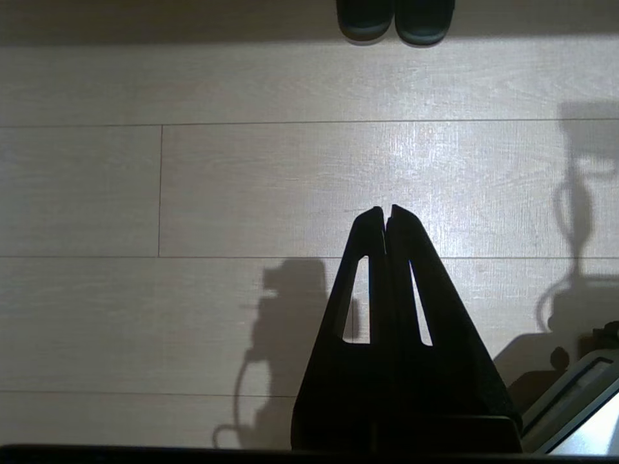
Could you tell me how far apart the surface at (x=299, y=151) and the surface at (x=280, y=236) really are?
Straight line: 124 mm.
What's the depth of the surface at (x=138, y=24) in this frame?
It's 650 mm away.
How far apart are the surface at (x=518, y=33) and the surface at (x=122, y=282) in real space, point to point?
~668 mm
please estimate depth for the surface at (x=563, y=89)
It's about 556 mm away.
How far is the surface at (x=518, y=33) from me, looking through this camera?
Somewhere near 569 mm.
